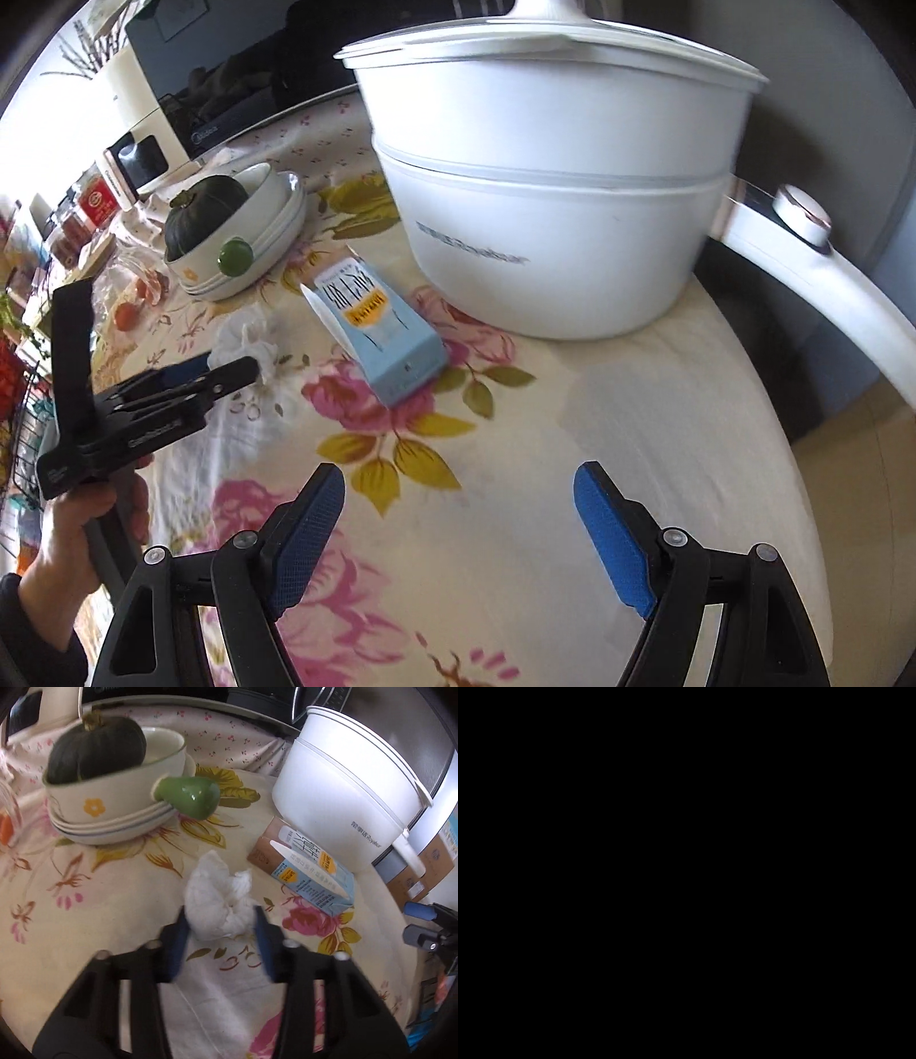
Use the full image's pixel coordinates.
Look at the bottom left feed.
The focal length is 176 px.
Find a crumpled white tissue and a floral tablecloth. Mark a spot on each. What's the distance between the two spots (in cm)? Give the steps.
Crumpled white tissue: pixel (217, 899), depth ≈ 10.3 cm
Floral tablecloth: pixel (85, 904), depth ≈ 10.5 cm
Difference in the image plane ≈ 10.4 cm
Depth difference = 10.5 - 10.3 = 0.2 cm
Straight-line distance = sqrt(difference in the image plane^2 + depth difference^2) = sqrt(10.4^2 + 0.2^2) = 10.4 cm
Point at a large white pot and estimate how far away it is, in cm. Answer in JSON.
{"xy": [349, 793], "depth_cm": 13.7}
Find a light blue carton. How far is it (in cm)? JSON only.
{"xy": [312, 870], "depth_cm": 14.3}
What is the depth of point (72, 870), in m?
0.115
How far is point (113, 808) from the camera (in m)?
0.103
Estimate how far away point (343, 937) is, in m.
0.149
